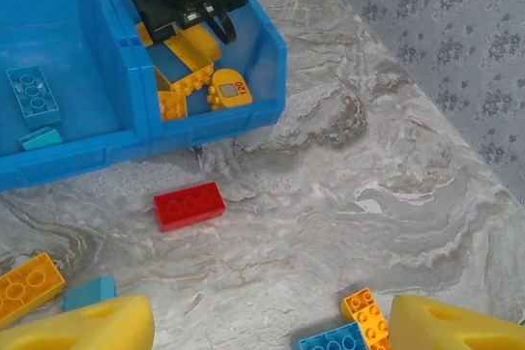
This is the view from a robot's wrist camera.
<question>Sanity check: how long is the red brick at (x=189, y=205) really, in inches? Just the number.</question>
<answer>2.6</answer>
<question>What's the actual width across the red brick at (x=189, y=205), in inches? Just the number.</question>
<answer>1.4</answer>
<question>Quick check: how far is the orange brick at (x=367, y=318) from the blue brick at (x=335, y=349), in inches? Just the number.</question>
<answer>1.7</answer>
